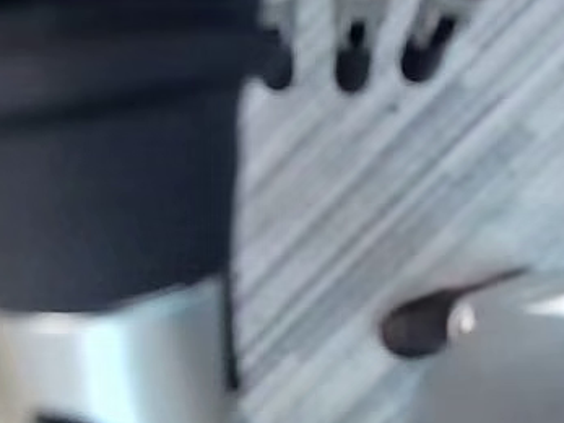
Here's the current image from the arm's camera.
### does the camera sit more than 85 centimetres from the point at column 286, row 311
No.

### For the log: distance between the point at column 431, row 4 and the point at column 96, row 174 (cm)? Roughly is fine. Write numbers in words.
Eleven centimetres.

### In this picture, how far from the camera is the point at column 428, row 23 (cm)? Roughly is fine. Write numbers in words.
Fourteen centimetres.

